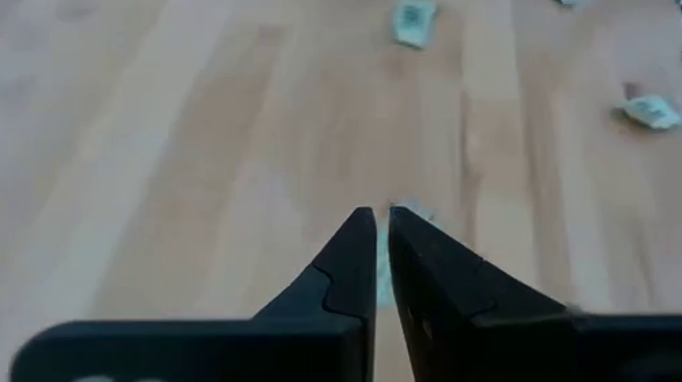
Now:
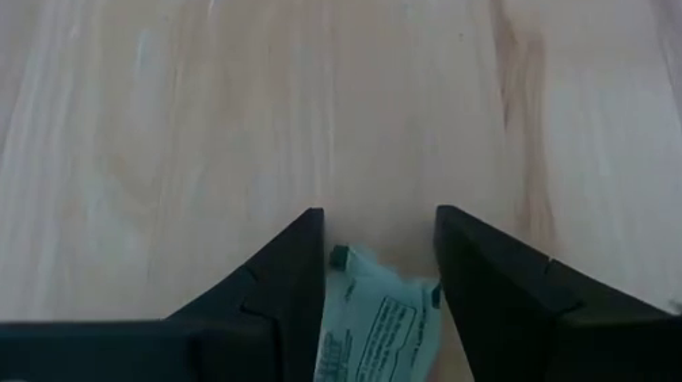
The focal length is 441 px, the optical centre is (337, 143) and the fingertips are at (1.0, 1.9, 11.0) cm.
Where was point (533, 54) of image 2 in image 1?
[475, 181]
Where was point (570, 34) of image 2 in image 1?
[492, 177]
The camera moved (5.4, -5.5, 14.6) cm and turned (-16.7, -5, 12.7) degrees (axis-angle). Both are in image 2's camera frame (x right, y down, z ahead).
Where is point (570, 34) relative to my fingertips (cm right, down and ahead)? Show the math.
Match in image 1: (492, 177)
Lens distortion: small
With the camera's turn undone = (492, 177) rotated by (16.7, 5, -12.7) degrees = (532, 4)
Parallax in x = 532 − 570 = -38 px
Pixels from centre = 532 − 337 = 195 px
Depth = (focal length × move right − pixels from centre × move ahead) ÷ parallax = (441 × 5.4 − 195 × 14.6) ÷ (-38) = (2381.4 − 2847) ÷ (-38) = -465.6 ÷ (-38) = 12.3 cm
Right of the camera = (x − centre x) × depth ÷ focal length = (570 − 337) × 12.3 ÷ 441 = 6.5 cm
Down from the camera = (y − centre y) × depth ÷ focal length = (34 − 143) × 12.3 ÷ 441 = -3.0 cm
Offset = (right, down, depth) − fingertips = (6.5, -3.0, 12.3) − (1.0, 1.9, 11.0) = (5.5, -4.9, 1.3) cm
Would the fingertips close on that exact spot? no
